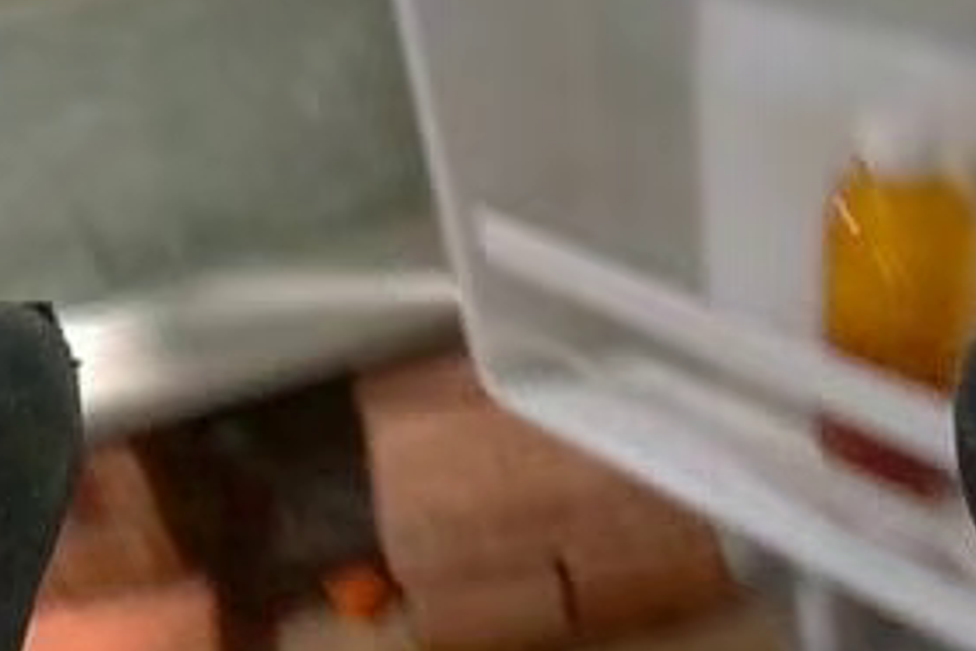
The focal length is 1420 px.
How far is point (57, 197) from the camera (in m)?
0.87
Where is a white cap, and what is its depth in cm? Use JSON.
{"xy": [900, 141], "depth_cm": 56.1}
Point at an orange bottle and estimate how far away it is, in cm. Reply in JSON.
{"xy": [900, 215], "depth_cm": 54.7}
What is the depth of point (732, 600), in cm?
89.2
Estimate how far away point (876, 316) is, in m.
0.57
